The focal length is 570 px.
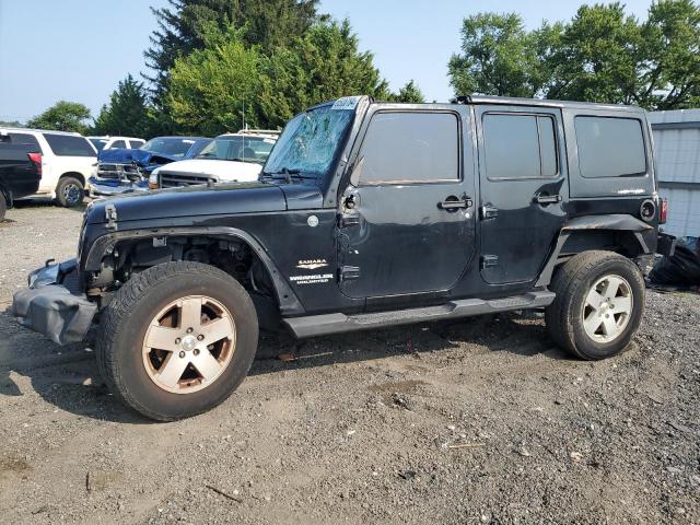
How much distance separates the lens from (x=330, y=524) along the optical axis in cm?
263

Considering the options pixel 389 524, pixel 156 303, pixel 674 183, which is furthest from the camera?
pixel 674 183

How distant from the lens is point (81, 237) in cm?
355

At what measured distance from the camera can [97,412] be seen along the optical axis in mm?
3625

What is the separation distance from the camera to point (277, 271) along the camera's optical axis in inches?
148

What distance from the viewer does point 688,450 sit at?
132 inches

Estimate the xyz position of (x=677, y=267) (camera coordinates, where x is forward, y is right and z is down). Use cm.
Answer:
(760, 433, 7)

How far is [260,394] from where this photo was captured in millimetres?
3975

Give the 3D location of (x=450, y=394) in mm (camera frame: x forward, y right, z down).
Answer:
(4043, 704, 927)

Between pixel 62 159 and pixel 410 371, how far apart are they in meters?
13.7

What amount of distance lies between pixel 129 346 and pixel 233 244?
36.0 inches

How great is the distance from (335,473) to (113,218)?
1945mm

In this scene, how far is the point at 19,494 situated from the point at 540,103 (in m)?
4.36

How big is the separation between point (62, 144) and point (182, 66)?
19.8 m

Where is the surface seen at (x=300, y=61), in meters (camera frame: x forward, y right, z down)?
(24.62, -2.13, -8.60)

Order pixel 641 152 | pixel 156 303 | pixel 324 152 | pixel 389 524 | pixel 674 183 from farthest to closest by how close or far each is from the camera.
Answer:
pixel 674 183 → pixel 641 152 → pixel 324 152 → pixel 156 303 → pixel 389 524

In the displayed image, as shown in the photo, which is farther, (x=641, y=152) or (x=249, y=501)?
(x=641, y=152)

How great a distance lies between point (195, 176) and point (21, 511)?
7.14 metres

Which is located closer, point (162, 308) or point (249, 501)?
point (249, 501)

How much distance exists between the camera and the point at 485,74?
61.4 m

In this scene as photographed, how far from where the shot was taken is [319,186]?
3895 mm

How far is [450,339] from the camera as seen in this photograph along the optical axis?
17.1ft

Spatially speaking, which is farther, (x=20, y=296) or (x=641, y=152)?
(x=641, y=152)
